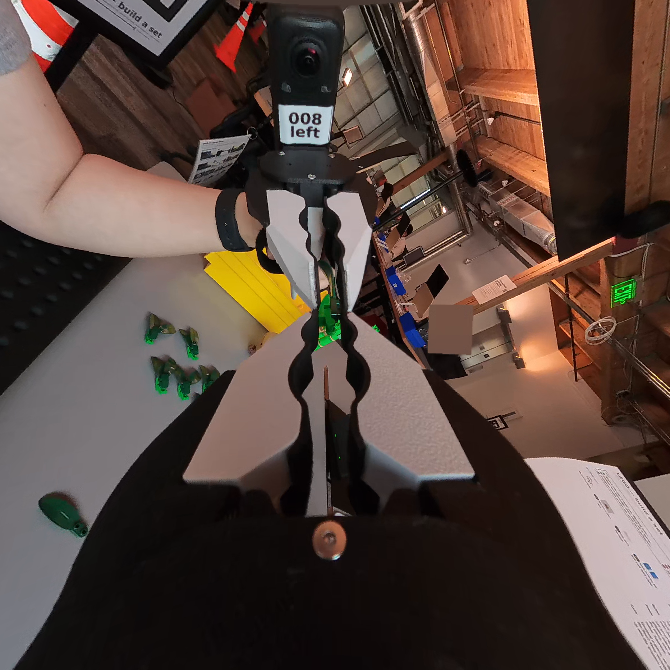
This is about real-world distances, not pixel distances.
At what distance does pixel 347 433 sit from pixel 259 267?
1.382 feet

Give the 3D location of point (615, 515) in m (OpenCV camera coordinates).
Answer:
(0.440, 0.284, 0.452)

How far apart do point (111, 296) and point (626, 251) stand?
4491mm

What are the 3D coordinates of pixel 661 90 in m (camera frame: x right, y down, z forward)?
(2.520, -1.884, 2.269)

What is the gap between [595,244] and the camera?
3182 mm

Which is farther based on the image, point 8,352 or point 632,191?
point 632,191

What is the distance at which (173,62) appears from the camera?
263.1 centimetres

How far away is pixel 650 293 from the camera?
358.5 centimetres

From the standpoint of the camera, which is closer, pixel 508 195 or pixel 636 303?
pixel 636 303

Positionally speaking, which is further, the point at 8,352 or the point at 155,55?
the point at 155,55

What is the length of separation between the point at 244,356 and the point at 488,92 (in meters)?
5.97

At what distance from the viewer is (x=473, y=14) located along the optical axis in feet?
15.22

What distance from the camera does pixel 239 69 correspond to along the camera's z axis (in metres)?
4.35

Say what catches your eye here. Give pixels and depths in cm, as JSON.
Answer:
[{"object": "yellow tray", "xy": [250, 288], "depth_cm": 58.0}]

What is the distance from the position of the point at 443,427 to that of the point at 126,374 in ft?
1.28

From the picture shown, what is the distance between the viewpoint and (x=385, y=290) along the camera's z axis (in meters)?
3.14

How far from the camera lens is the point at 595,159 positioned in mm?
2554

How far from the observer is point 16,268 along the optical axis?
0.28m
